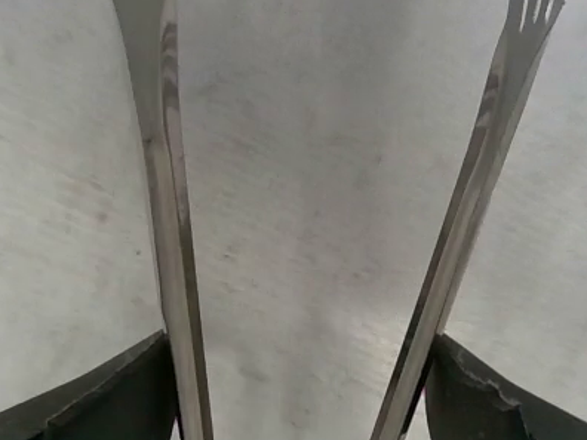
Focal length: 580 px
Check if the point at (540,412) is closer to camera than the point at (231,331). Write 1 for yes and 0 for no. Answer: 1
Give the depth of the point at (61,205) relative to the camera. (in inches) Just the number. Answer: 7.5
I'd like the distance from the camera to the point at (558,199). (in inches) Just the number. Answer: 7.3
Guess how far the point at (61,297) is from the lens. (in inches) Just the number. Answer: 7.7
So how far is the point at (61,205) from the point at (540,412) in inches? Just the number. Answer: 6.2
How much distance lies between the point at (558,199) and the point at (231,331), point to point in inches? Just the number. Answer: 4.6
